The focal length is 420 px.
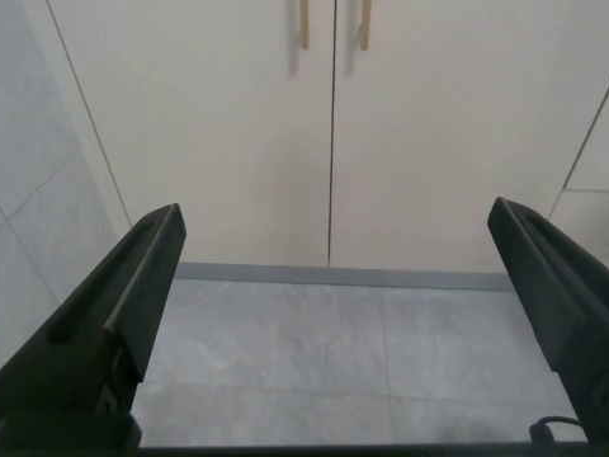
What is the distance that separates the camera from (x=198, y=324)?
944 millimetres

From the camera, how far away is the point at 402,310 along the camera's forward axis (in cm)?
95.5

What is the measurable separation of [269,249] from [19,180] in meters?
0.460

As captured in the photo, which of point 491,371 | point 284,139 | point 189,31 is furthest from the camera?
point 491,371

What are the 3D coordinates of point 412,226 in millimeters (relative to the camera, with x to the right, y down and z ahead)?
(213, -3, 816)

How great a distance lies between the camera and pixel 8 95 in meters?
0.567

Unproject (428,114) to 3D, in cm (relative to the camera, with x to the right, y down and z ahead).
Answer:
(19.7, -18.2, 66.0)

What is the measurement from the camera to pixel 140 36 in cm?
60.6

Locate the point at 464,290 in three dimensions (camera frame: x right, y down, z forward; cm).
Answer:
(38.7, 15.0, 99.1)

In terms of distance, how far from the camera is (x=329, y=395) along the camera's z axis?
808mm

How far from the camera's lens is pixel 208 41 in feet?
1.988

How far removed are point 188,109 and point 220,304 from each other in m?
0.486

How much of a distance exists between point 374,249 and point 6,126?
2.171 ft

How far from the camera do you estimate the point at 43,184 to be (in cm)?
64.3

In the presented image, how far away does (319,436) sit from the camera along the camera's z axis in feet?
2.450

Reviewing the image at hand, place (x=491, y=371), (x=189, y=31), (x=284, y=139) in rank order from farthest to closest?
(x=491, y=371) → (x=284, y=139) → (x=189, y=31)

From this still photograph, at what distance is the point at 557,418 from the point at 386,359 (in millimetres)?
327

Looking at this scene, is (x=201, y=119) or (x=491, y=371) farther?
(x=491, y=371)

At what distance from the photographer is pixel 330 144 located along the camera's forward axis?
70.7 centimetres

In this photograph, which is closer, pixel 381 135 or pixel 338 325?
pixel 381 135

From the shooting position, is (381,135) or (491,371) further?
(491,371)

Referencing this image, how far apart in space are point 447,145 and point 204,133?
1.353 feet

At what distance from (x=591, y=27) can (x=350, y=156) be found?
0.387 m
